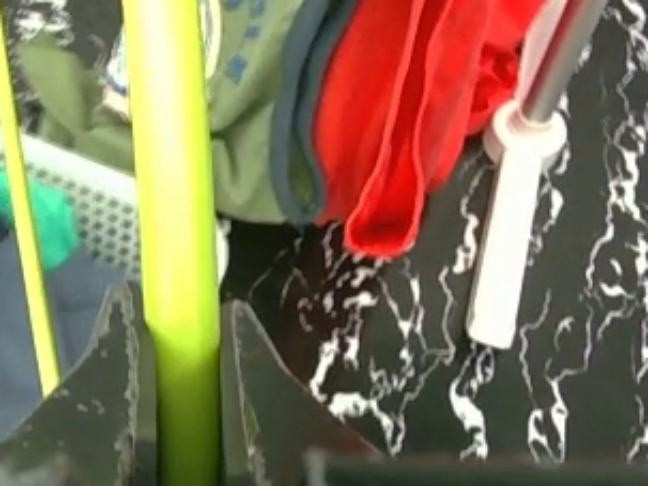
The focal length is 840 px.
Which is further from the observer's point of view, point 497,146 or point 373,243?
point 497,146

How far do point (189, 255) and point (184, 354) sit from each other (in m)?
0.013

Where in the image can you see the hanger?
(157, 3)

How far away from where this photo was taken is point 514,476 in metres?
0.036

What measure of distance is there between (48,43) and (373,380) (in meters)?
0.352

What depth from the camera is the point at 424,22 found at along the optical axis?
368 mm

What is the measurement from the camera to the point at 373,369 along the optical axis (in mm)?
596

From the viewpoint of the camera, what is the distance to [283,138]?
0.480 metres

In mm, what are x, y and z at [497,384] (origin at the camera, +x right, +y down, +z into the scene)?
(117, 97, 605)

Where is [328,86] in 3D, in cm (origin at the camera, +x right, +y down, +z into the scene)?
(0.2, -8.2, 44.3)

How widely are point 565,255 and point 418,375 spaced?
0.155 m

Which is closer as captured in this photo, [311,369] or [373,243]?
[373,243]

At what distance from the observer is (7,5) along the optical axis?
69.7cm

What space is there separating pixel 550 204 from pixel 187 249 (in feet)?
1.971

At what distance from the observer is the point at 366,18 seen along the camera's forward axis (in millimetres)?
383

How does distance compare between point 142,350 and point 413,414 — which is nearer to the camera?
point 142,350

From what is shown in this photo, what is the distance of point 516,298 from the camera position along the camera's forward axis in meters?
0.614

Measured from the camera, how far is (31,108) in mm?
652
